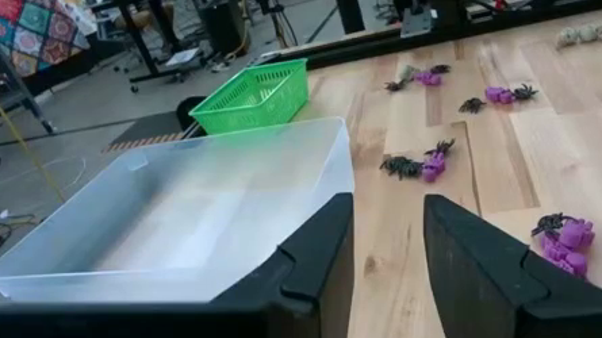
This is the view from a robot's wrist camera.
Seen from the camera, to align the gripper with the black spider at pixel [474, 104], should I move the gripper right or left?
right
Suppose a fan blew on the black spider from the side that faces away from the centre of the picture. Which way would it get pushed, right or left?
left
